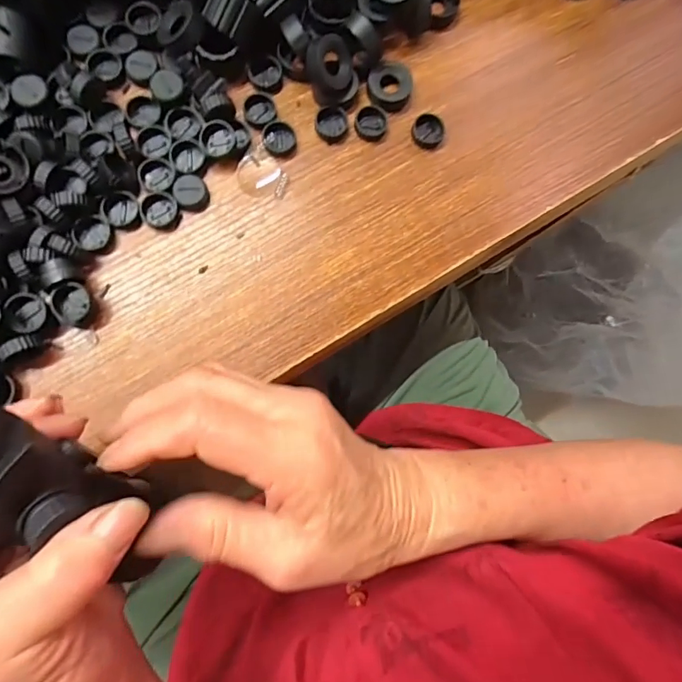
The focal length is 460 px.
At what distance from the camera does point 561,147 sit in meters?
0.33

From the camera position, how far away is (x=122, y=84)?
0.30 metres

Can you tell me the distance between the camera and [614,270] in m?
0.59

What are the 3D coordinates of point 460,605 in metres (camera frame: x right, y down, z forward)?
(0.062, 0.138, 0.240)

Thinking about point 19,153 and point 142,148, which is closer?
point 19,153

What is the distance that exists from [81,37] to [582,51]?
34.9cm

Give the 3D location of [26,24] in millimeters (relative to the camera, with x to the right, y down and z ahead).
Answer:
(-181, -183, 265)

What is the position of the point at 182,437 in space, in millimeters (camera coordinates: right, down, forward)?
(-58, 35, 168)

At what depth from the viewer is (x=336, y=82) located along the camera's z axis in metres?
0.29

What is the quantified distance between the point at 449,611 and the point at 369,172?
265 mm

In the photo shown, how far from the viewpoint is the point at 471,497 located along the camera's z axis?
0.23 metres

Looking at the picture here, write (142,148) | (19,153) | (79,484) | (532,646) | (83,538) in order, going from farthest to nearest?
(142,148) → (19,153) → (532,646) → (79,484) → (83,538)

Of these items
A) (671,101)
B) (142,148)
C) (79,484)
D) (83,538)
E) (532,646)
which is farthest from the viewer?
(671,101)

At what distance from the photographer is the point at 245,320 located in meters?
0.28

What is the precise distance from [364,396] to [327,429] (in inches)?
8.87

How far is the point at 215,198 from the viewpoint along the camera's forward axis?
295mm

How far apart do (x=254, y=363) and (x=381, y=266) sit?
101mm

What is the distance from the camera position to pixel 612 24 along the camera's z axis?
1.131 ft

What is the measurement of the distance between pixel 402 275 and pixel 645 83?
0.24 m

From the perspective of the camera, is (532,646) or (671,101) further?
(671,101)

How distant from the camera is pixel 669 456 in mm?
285

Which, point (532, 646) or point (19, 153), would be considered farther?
point (19, 153)

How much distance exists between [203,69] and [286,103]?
55mm
